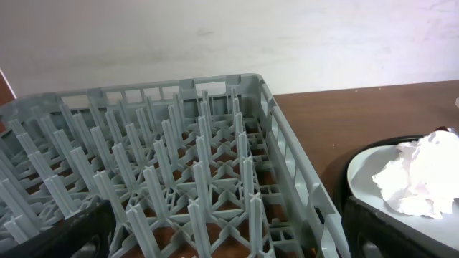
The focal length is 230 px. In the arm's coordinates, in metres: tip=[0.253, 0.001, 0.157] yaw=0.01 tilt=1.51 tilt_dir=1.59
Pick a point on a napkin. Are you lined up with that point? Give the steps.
Napkin: at (423, 175)
Going straight down, the gripper lands: below the picture
Error right in the picture ≈ 0.224 m
Error up in the picture ≈ 0.149 m
Picture right, in the arm's axes = (cos(yaw), sin(yaw)) = (cos(0.01), sin(0.01)) = (1.000, 0.010)
Picture up, in the arm's axes = (-sin(yaw), cos(yaw)) = (-0.010, 1.000)
Move = error right * picture right + error up * picture up = 0.224 * (1.000, 0.010) + 0.149 * (-0.010, 1.000) = (0.223, 0.151) m
Target = tip + move = (0.253, 0.001) + (0.223, 0.151) = (0.476, 0.152) m
Distance to move = sqrt(0.223^2 + 0.151^2) = 0.269 m
Lined up (within 0.02 m)? 0.269 >= 0.02, so no
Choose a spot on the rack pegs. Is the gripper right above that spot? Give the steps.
Rack pegs: at (163, 159)
Going straight down, the gripper lands: below the picture
Error right in the picture ≈ -0.101 m
Error up in the picture ≈ 0.194 m
Picture right, in the arm's axes = (cos(yaw), sin(yaw)) = (cos(0.01), sin(0.01)) = (1.000, 0.010)
Picture up, in the arm's axes = (-sin(yaw), cos(yaw)) = (-0.010, 1.000)
Move = error right * picture right + error up * picture up = -0.101 * (1.000, 0.010) + 0.194 * (-0.010, 1.000) = (-0.103, 0.193) m
Target = tip + move = (0.253, 0.001) + (-0.103, 0.193) = (0.150, 0.194) m
Distance to move = sqrt((-0.103)^2 + 0.193^2) = 0.219 m
Lined up (within 0.02 m)? 0.219 >= 0.02, so no
